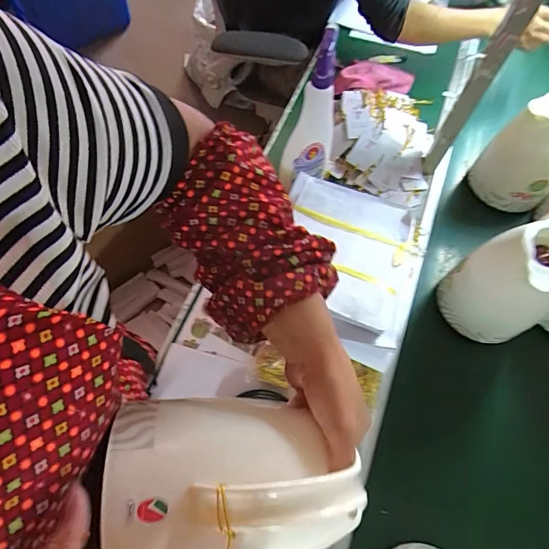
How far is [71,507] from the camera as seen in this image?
227 mm

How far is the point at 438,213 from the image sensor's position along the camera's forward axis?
798 mm

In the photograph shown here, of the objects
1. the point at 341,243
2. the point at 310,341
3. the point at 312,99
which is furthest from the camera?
the point at 341,243

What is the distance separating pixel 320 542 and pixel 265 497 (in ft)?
0.355

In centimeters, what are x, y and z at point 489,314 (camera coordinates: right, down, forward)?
(32.5, 6.2, 60.5)

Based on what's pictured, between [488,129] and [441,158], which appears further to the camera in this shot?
[488,129]

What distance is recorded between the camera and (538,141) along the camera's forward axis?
2.156ft

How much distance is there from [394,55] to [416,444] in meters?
0.759

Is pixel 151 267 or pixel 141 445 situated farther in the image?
pixel 151 267

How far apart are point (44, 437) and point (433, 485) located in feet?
1.826

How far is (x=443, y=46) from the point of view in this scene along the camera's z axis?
2.714ft

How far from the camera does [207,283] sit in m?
0.353

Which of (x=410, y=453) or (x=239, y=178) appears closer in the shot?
(x=239, y=178)

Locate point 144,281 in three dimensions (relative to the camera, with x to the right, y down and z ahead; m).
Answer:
(-0.453, 0.027, 1.329)

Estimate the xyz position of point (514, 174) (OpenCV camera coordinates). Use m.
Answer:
(0.418, -0.173, 0.711)

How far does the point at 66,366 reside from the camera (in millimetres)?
236

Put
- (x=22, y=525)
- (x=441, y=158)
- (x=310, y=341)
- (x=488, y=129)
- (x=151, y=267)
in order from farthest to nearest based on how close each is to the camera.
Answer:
(x=151, y=267)
(x=488, y=129)
(x=441, y=158)
(x=310, y=341)
(x=22, y=525)

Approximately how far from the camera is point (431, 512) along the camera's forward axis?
1.826 feet

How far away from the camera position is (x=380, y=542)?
0.541 meters

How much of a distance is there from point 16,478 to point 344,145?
27.99 inches

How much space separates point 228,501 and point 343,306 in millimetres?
336

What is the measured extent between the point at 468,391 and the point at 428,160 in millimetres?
429

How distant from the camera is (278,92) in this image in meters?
1.012
